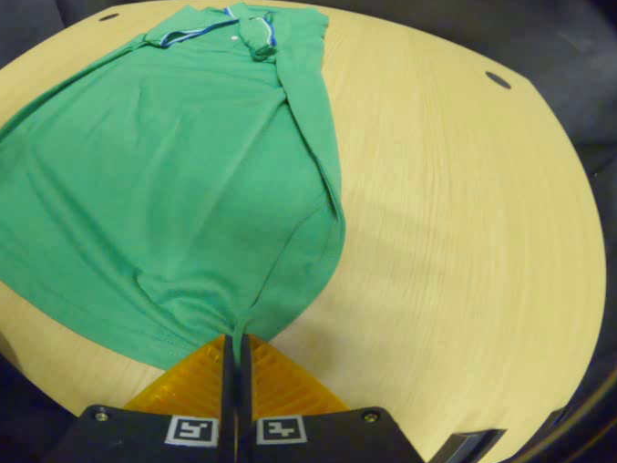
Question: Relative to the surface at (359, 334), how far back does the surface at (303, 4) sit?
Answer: ~0.289 m.

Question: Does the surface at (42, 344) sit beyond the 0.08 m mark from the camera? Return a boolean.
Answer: True

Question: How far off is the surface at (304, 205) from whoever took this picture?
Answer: ~0.190 m.

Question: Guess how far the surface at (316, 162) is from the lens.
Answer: ~0.210 m.

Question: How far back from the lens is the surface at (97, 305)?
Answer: ~0.137 m.

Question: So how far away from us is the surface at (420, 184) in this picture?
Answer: ~0.215 m.

